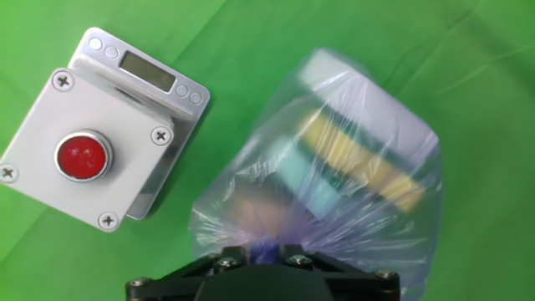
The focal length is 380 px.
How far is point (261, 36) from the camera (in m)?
0.330
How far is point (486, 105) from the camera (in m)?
0.398
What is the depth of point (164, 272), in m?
0.346
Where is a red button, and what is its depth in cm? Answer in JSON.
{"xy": [82, 157], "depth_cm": 20.7}
